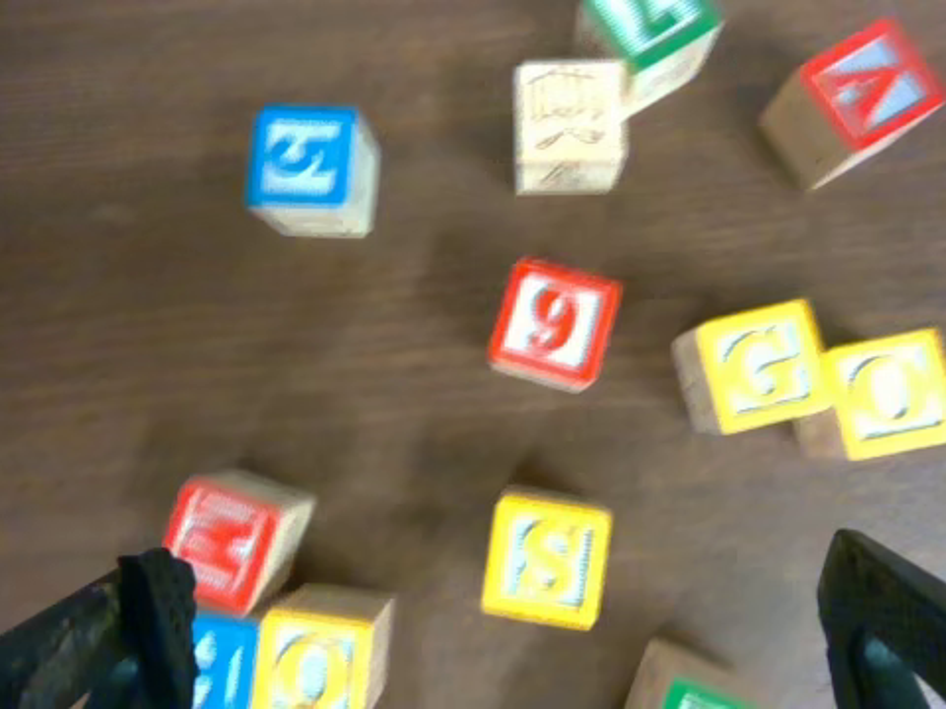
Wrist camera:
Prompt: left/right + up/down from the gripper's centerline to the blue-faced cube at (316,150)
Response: 2.0 in to the left, then 1.7 in up.

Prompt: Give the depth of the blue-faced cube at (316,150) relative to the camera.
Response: ~7.5 in.

